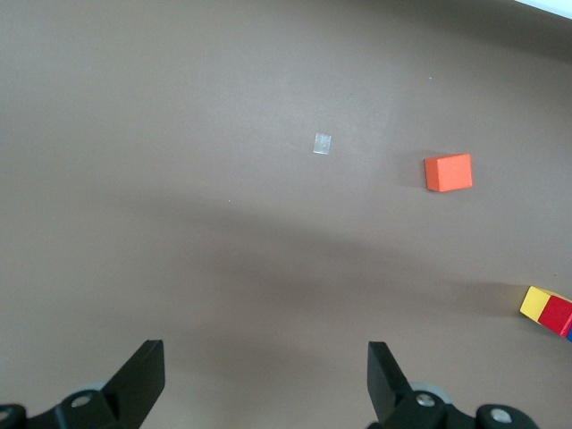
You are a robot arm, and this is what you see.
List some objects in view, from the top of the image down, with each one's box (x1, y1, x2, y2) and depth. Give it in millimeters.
1. clear plastic square: [314, 133, 332, 155]; 545 mm
2. orange cube: [425, 154, 473, 192]; 507 mm
3. yellow red blue block: [520, 286, 572, 341]; 533 mm

